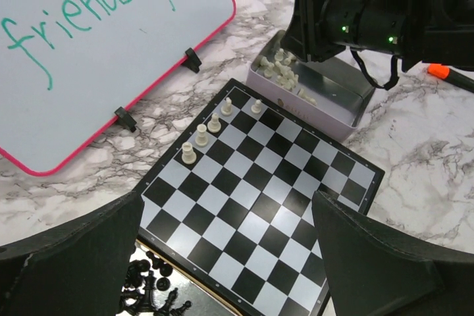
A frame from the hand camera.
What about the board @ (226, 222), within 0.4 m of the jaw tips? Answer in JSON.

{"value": true}

